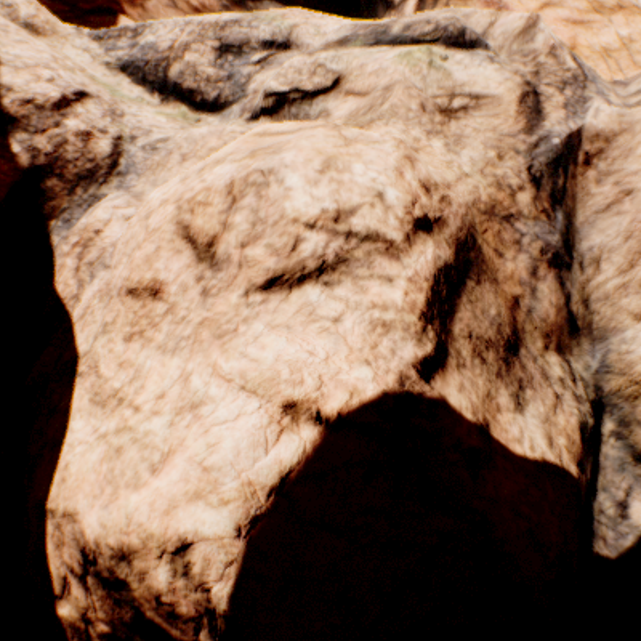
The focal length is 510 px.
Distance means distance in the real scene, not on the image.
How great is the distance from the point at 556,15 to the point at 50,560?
13.6 metres

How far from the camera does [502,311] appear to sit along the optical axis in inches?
121

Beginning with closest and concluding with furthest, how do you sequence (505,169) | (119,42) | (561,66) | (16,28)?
(505,169) → (561,66) → (16,28) → (119,42)

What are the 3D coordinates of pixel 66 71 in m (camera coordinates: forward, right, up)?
(5.76, -2.64, 2.61)

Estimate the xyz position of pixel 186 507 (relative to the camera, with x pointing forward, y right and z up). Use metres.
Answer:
(2.28, -0.58, -0.82)

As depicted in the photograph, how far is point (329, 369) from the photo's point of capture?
7.43 feet

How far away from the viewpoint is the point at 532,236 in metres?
3.38

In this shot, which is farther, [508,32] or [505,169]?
[508,32]

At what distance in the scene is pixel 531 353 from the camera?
315 centimetres

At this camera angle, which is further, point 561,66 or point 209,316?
point 561,66

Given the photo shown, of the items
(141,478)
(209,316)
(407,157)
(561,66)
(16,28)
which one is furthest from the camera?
(16,28)

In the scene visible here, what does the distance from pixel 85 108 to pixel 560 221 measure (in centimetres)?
460

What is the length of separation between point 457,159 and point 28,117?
156 inches

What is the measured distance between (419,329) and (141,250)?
190cm

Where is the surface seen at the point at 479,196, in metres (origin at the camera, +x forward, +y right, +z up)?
(3.30, 1.05, 0.81)

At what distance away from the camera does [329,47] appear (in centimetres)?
521

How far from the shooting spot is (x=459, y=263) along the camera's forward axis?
9.56 ft

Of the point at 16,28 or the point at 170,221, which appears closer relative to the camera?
the point at 170,221

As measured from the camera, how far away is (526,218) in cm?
341

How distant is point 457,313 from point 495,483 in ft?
3.07

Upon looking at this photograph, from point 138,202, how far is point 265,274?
8.72ft

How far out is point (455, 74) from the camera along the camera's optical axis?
4.24m

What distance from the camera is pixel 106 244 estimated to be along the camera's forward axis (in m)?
4.40
